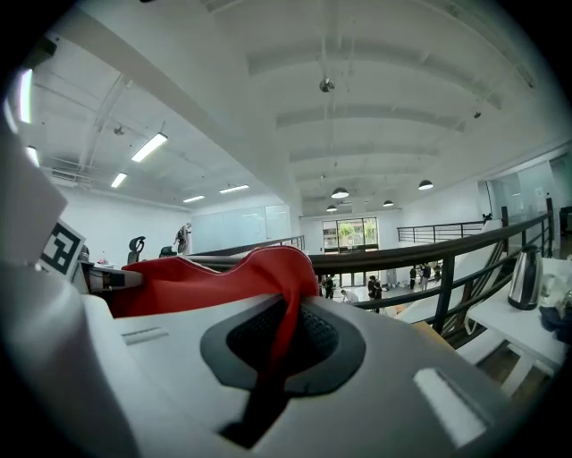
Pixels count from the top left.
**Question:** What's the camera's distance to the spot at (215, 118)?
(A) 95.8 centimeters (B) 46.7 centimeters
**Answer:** A

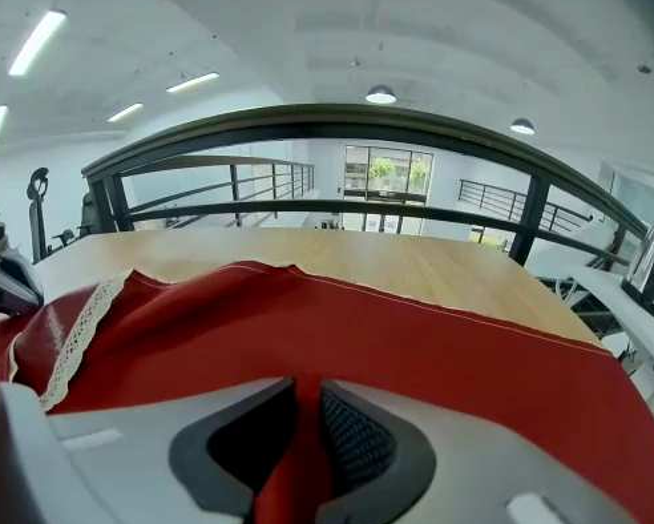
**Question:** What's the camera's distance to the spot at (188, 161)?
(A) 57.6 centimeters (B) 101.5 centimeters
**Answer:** B

